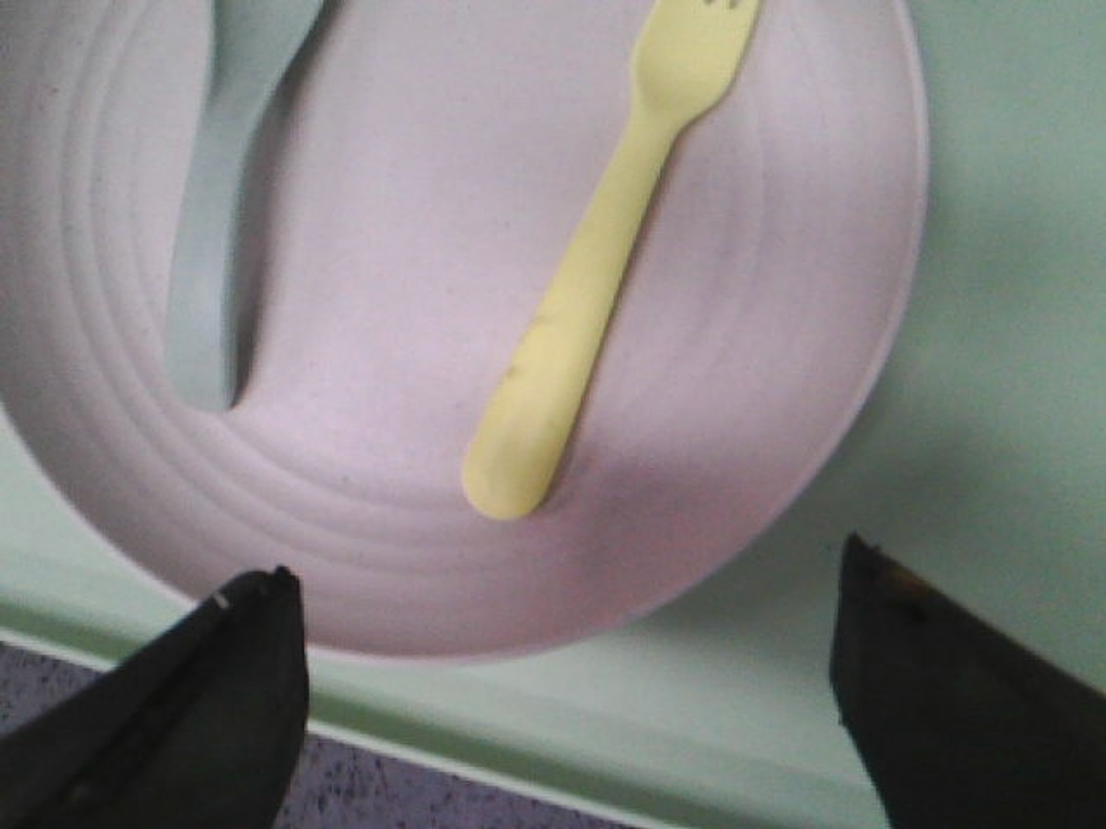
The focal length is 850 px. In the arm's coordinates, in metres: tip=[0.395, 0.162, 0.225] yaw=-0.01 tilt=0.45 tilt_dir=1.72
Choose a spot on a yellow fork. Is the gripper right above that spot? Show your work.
Yellow fork: pixel (688, 50)
Going straight down, the gripper lands at: (594, 560)
Offset right in the picture ≈ 0.027 m
Offset up in the picture ≈ 0.125 m
Picture right, in the arm's axes = (cos(yaw), sin(yaw)) = (cos(-0.01), sin(-0.01)) = (1.000, -0.010)
Picture up, in the arm's axes = (-sin(yaw), cos(yaw)) = (0.010, 1.000)
Move = offset right × picture right + offset up × picture up = 0.027 × (1.000, -0.010) + 0.125 × (0.010, 1.000) = (0.028, 0.125) m
New position = tip + move = (0.395, 0.162) + (0.028, 0.125) = (0.423, 0.287) m
Length of the move = √(0.028² + 0.125²) = 0.128 m
Lined up (within 0.02 m)? 0.128 ≥ 0.02, so no
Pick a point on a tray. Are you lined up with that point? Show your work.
Tray: pixel (693, 715)
Going straight down, the gripper lands at: (594, 560)
Offset right in the picture ≈ 0.022 m
Offset up in the picture ≈ -0.041 m
Picture right, in the arm's axes = (cos(yaw), sin(yaw)) = (cos(-0.01), sin(-0.01)) = (1.000, -0.010)
Picture up, in the arm's axes = (-sin(yaw), cos(yaw)) = (0.010, 1.000)
Move = offset right × picture right + offset up × picture up = 0.022 × (1.000, -0.010) + (-0.041) × (0.010, 1.000) = (0.022, -0.041) m
New position = tip + move = (0.395, 0.162) + (0.022, -0.041) = (0.417, 0.121) m
Length of the move = √(0.022² + (-0.041)²) = 0.047 m
Lined up (within 0.02 m)? 0.047 ≥ 0.02, so no
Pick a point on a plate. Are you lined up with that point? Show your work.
Plate: pixel (439, 139)
Going straight down, the gripper lands at: (594, 560)
Offset right in the picture ≈ -0.037 m
Offset up in the picture ≈ 0.107 m
Picture right, in the arm's axes = (cos(yaw), sin(yaw)) = (cos(-0.01), sin(-0.01)) = (1.000, -0.010)
Picture up, in the arm's axes = (-sin(yaw), cos(yaw)) = (0.010, 1.000)
Move = offset right × picture right + offset up × picture up = -0.037 × (1.000, -0.010) + 0.107 × (0.010, 1.000) = (-0.036, 0.107) m
New position = tip + move = (0.395, 0.162) + (-0.036, 0.107) = (0.359, 0.269) m
Length of the move = √((-0.036)² + 0.107²) = 0.113 m
Lined up (within 0.02 m)? 0.113 ≥ 0.02, so no
